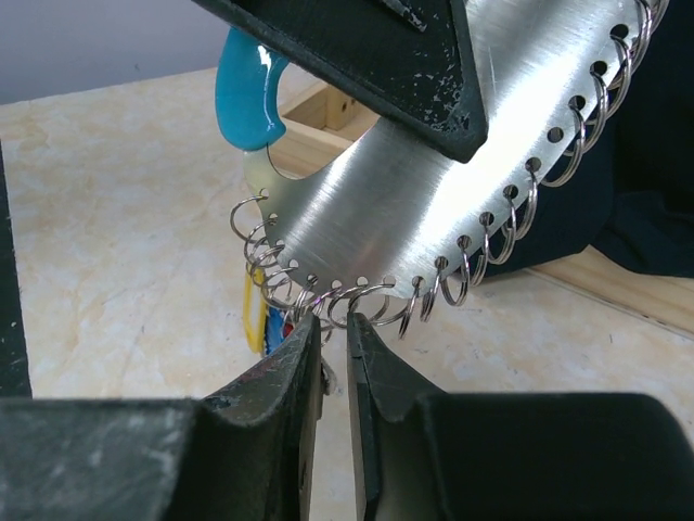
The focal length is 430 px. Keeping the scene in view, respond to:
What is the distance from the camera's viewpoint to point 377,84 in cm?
11.1

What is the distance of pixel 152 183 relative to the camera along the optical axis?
409 millimetres

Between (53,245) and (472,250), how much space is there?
0.353 metres

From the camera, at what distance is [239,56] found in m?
0.147

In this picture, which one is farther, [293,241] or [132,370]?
[132,370]

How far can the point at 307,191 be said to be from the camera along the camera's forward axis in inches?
5.66

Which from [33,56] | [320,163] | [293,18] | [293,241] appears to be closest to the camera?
[293,18]

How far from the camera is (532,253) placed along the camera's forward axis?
0.304 metres

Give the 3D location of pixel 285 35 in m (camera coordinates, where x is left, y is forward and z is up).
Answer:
(0.015, 0.103, 0.056)

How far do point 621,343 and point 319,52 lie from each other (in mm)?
310

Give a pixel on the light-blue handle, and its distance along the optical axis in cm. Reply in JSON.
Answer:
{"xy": [247, 92], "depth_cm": 15.0}

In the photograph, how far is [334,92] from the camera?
1.511 ft

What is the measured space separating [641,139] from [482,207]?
0.261 m

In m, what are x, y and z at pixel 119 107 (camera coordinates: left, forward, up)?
(0.274, 0.508, 0.188)

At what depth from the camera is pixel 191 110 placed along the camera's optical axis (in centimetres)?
51.3

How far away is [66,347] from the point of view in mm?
281

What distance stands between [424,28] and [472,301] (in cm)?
25.0

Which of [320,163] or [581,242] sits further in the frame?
[320,163]
